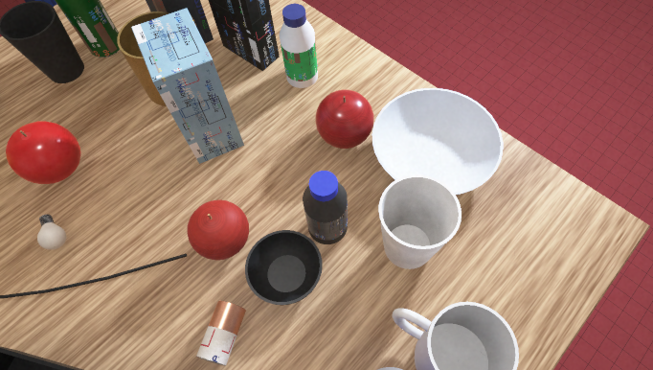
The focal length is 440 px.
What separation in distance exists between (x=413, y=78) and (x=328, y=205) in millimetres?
299

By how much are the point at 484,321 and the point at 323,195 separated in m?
0.20

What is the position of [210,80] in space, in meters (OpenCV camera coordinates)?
(-0.130, -0.117, 0.498)

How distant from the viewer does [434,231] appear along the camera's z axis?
51.9 centimetres

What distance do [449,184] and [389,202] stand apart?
0.404ft

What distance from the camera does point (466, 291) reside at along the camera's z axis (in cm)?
51.0

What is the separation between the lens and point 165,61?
1.567ft

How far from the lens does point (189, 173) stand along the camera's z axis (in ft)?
1.98

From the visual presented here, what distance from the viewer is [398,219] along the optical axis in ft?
1.75

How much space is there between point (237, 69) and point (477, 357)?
0.52 meters

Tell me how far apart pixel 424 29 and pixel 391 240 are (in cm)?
172.5

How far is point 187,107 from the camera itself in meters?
0.52

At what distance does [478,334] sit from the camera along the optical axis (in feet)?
1.56

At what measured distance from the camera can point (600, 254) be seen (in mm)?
524

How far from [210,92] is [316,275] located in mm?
243

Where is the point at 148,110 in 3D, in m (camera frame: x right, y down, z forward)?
(-0.262, -0.109, 0.658)

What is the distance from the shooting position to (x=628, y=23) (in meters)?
1.93

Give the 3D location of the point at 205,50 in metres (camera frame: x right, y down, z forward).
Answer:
(-0.131, -0.146, 0.483)
